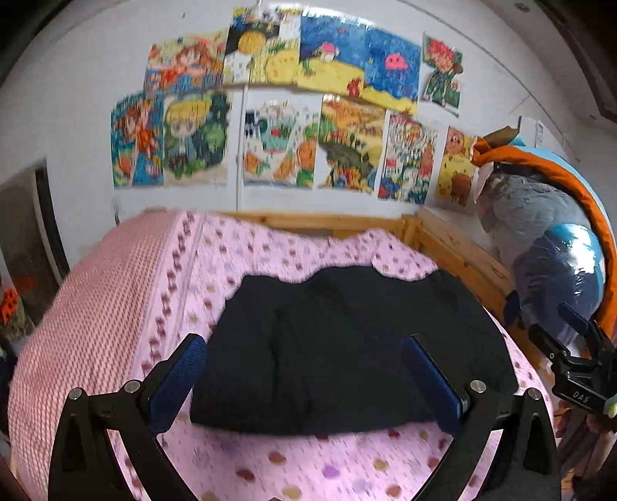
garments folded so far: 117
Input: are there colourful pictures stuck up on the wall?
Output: yes, quite a few
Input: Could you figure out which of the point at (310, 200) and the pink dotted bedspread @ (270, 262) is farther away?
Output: The point at (310, 200).
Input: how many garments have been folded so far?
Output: 117 garments
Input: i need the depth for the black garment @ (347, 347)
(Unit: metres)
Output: 0.282 m.
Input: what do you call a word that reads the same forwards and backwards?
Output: a palindrome
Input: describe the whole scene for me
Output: a bed with a pink patterned cover sits against a white wall, and a black garment is laid out on top of it. bright, childlike pictures are taped up above the bed, and a bulky grey and blue bundle with orange edging is at the right. black robot grippers with blue pads reach in from the bottom and the right side.
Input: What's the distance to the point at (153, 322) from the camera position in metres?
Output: 0.345 m.
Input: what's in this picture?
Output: a black piece of clothing spread out on a bed with a pink spotted cover, with robot grippers in front and colourful drawings on the wall behind.
